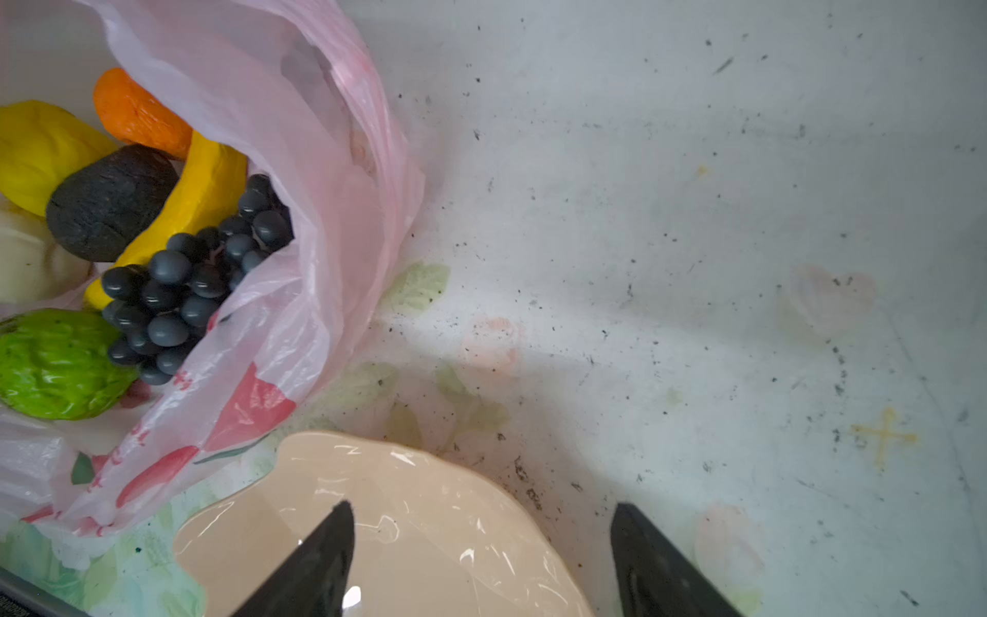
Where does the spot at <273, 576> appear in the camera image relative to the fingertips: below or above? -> Below
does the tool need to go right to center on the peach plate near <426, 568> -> No
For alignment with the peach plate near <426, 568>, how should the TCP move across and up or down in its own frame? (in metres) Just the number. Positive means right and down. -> [-0.03, 0.14]
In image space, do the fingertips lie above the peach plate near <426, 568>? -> Yes
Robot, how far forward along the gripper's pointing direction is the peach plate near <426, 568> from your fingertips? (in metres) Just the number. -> 0.07
